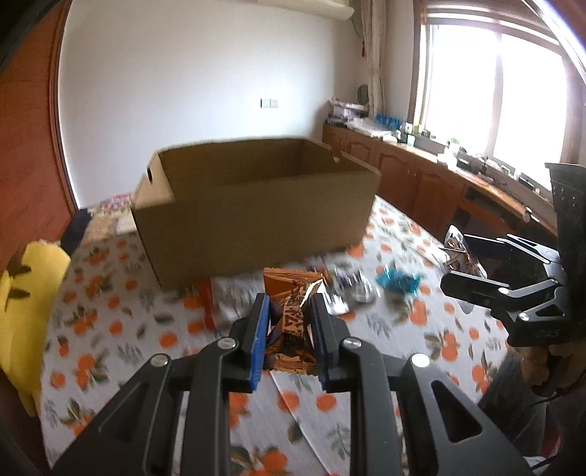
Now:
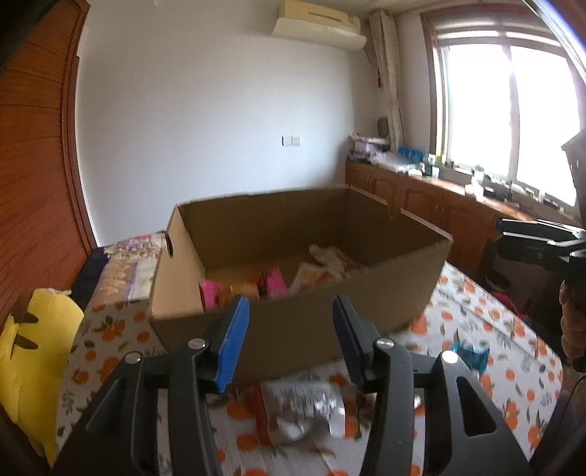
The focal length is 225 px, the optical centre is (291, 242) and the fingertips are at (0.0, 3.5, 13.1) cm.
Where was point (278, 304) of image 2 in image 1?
[228, 205]
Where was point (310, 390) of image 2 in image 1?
[248, 282]
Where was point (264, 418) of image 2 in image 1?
[211, 307]
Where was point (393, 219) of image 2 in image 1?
[337, 162]
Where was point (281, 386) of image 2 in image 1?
[226, 279]
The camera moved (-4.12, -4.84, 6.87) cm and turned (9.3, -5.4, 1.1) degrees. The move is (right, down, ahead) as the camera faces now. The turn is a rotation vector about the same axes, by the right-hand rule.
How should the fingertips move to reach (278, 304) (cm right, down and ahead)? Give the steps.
Match in image 1: (228, 205)
Lens distortion: too large to triangulate
Depth by eye ≈ 14.1 cm
Right of the camera = (x - centre x) * depth / focal length = (278 - 291) * 14.1 / 225 = -0.8 cm
Down from the camera = (y - centre y) * depth / focal length = (304 - 242) * 14.1 / 225 = 3.9 cm
Offset = (right, down, depth) - fingertips = (-0.8, 3.9, 14.1) - (0.0, 3.5, 13.1) = (-0.8, 0.4, 1.0) cm
Would closing now pinch that exact spot? maybe
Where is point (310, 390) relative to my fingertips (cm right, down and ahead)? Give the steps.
Match in image 1: (248, 282)
Lens distortion: too large to triangulate
Depth by eye ≈ 18.0 cm
Right of the camera ≈ 1.8 cm
Down from the camera ≈ 14.1 cm
Offset = (right, down, depth) - fingertips = (1.8, 14.1, 18.0) - (0.0, 3.5, 13.1) = (1.8, 10.6, 4.9) cm
Would closing now pinch that exact spot? no
